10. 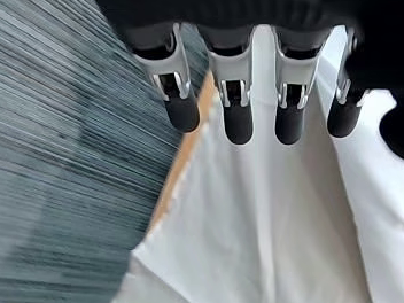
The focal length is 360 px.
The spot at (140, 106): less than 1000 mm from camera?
Yes.
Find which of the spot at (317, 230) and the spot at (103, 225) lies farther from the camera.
The spot at (103, 225).
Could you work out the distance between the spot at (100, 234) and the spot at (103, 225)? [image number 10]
18 mm.
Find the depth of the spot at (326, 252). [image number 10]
295 mm.
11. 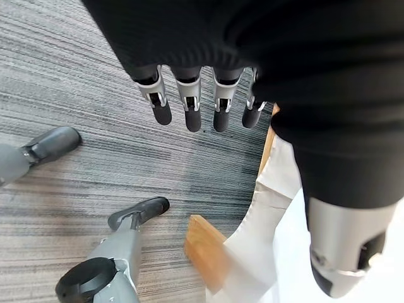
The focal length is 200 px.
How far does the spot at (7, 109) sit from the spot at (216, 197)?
608 mm.
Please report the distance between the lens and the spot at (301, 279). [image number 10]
303 mm.
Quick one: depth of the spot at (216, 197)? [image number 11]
715 mm.
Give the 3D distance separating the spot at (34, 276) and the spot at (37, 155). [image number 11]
345 mm.
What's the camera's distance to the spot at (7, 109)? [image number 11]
442 mm.
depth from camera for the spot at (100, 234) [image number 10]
673 mm.
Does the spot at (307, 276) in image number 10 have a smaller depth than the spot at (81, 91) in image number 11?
Yes.
